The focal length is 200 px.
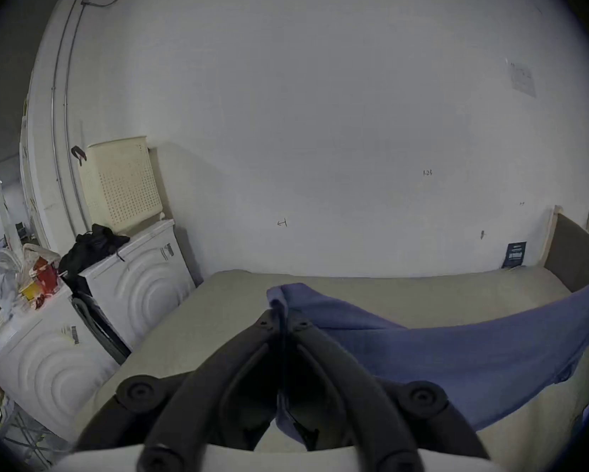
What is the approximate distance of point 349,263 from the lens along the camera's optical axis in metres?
0.923

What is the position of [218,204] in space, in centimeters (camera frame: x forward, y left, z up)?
(97.7, 39.3, 16.1)

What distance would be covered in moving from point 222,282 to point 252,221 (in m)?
0.356

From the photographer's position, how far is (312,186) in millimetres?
822

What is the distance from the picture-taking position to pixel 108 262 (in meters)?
0.577

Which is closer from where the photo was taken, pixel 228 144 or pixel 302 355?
pixel 302 355

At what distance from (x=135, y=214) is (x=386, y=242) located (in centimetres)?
121.1

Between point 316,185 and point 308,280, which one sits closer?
point 316,185

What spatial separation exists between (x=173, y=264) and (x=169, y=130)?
0.749m

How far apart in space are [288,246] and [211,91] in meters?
0.850

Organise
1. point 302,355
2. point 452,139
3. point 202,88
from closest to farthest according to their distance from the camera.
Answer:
1. point 302,355
2. point 452,139
3. point 202,88

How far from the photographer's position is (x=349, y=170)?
755 millimetres

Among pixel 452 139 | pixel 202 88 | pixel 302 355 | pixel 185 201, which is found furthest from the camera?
pixel 185 201

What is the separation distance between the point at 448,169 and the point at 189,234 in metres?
1.379

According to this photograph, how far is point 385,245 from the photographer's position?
842mm

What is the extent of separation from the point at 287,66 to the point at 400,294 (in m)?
1.047

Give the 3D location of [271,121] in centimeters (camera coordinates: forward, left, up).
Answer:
(74.4, 9.0, 47.7)

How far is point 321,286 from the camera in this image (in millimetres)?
895

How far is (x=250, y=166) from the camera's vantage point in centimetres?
85.2

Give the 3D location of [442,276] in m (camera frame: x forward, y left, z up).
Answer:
(0.775, -0.698, -0.196)

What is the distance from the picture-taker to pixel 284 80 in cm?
65.5

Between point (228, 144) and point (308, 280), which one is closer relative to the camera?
point (228, 144)

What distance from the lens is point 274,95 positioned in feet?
2.276
